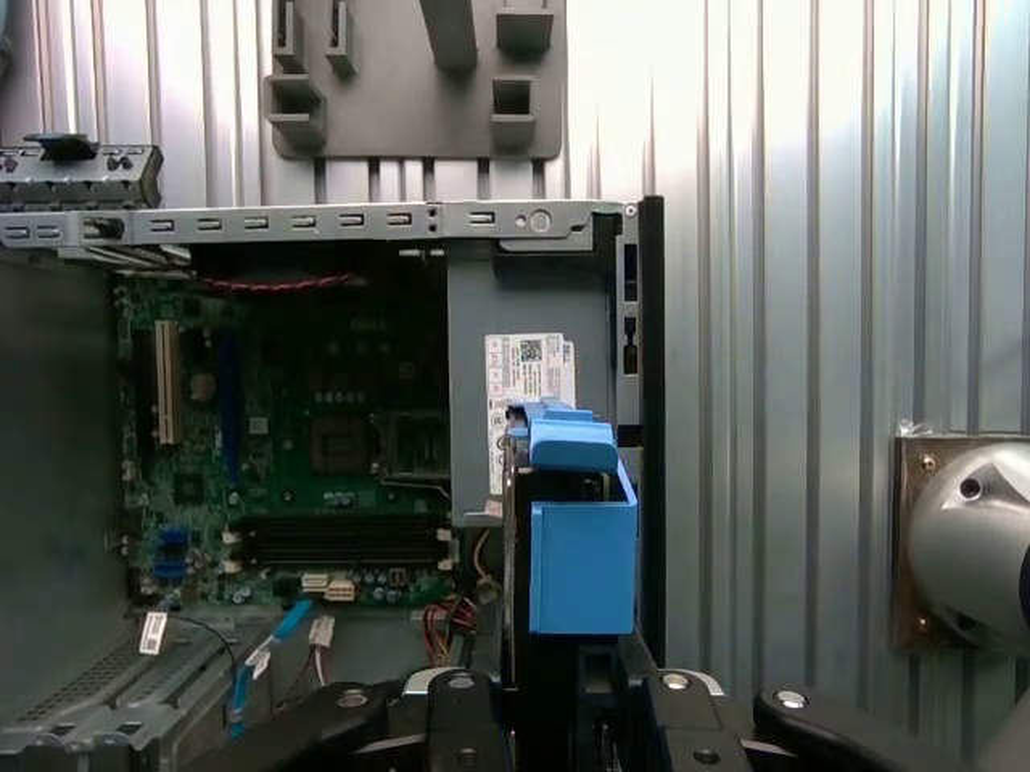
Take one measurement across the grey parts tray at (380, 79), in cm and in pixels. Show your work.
Physical size ≈ 20.2 cm
Opposite edges: (266, 79), (564, 79)
Apparent size = 564 − 266 = 298 px
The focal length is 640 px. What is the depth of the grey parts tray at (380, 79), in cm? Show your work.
Distance from the camera = focal length × physical size / apparent size = 640 × 20.2 / 298 = 43.4 cm
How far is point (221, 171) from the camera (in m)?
0.460
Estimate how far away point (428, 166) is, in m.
0.460
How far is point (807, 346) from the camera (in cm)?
46.4
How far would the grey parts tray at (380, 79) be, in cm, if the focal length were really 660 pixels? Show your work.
Distance from the camera = focal length × physical size / apparent size = 660 × 20.2 / 298 = 44.7 cm
